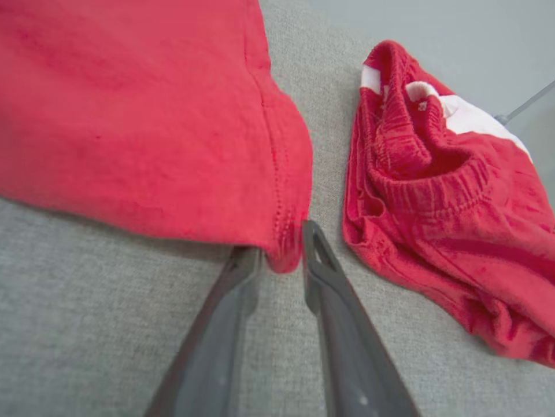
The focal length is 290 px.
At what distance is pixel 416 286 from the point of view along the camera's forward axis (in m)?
0.14

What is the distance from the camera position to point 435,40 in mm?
558

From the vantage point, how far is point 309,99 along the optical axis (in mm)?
182

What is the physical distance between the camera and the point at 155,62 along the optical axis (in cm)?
12.5

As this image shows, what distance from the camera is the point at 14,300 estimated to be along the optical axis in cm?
8.2

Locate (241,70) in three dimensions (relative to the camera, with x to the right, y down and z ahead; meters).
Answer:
(-0.019, -0.071, 0.147)

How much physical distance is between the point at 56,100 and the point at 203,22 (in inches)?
3.67

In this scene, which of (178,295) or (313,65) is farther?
(313,65)

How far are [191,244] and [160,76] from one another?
7.6cm

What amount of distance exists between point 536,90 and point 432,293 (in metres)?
0.77

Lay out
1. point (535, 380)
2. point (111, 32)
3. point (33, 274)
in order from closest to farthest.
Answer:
point (33, 274)
point (111, 32)
point (535, 380)

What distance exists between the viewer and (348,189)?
0.15 metres

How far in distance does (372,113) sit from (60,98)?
0.15 meters

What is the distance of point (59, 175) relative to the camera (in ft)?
0.30

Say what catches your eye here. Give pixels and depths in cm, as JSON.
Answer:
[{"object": "garment", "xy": [103, 116], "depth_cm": 10.2}]

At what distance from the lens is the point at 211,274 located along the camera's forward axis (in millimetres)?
108

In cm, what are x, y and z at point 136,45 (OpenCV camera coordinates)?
(-6.2, -7.2, 12.3)

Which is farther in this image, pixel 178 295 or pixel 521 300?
pixel 521 300
